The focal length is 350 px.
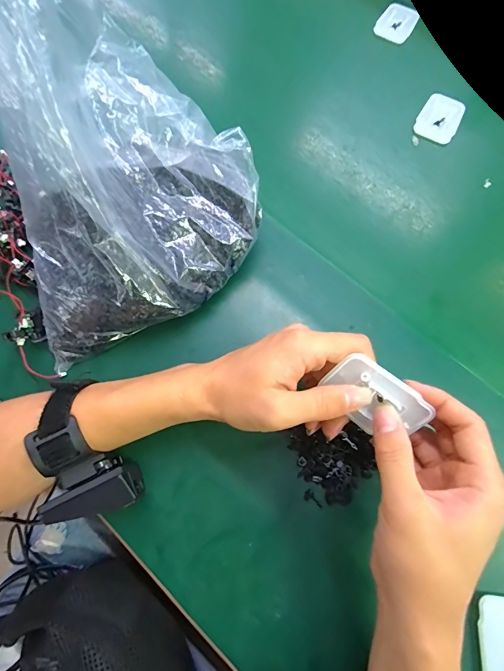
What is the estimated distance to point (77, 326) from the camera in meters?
0.292

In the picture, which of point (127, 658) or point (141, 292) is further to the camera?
point (127, 658)

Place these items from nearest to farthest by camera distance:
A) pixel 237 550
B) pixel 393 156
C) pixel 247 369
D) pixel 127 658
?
pixel 247 369, pixel 237 550, pixel 127 658, pixel 393 156

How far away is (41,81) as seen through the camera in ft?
0.649

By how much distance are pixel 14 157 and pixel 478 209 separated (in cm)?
42.6

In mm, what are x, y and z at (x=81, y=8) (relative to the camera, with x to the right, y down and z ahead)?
(-128, -245, 263)

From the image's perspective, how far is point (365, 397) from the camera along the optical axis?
0.732 ft

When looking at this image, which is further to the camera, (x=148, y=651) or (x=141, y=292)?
(x=148, y=651)

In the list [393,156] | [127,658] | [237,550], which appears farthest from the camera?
[393,156]

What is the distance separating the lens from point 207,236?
29.5cm

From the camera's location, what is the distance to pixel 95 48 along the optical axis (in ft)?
0.892

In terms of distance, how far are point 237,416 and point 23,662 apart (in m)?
0.332

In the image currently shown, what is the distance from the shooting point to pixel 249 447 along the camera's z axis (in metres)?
0.293

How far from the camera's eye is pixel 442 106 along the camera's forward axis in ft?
1.349

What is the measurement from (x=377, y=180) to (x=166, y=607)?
0.493 m

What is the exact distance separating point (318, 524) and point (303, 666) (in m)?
0.094

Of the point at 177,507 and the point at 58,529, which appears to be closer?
the point at 177,507

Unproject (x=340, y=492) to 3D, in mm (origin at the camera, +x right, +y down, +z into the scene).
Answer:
(71, 126, 282)

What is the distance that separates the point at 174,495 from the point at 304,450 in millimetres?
111

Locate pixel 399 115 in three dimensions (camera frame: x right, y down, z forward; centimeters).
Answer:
(17.2, -25.6, 40.9)

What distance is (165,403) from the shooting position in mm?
235

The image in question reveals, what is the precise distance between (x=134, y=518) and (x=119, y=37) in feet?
1.284

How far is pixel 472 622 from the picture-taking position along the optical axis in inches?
10.03
